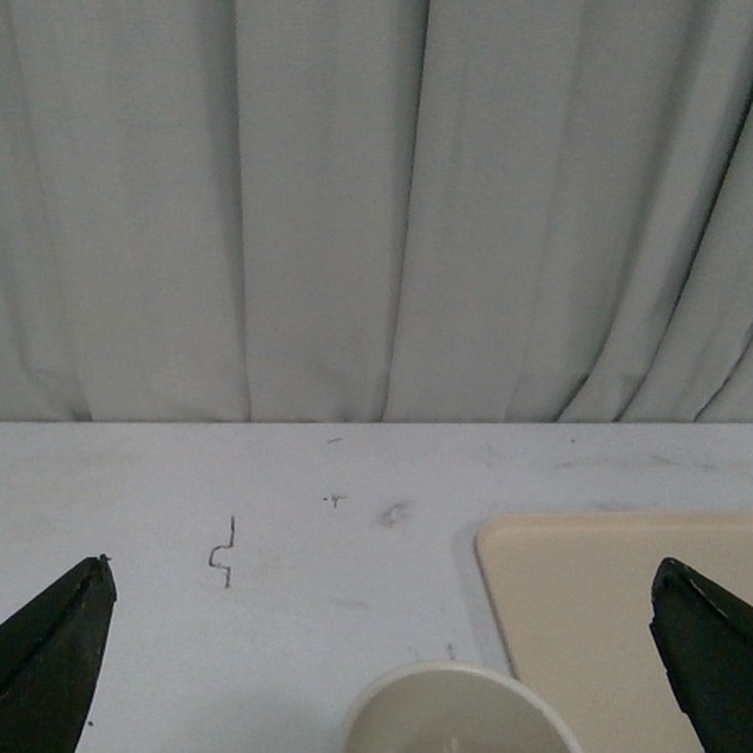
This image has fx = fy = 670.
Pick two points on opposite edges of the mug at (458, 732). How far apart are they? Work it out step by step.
True size ≈ 9.0 cm
Edge pixels: (347, 732), (571, 732)
Apparent size = 571 - 347 = 224 px
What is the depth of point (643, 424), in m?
0.61
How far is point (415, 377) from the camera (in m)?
0.56
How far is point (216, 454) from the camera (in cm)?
57.0
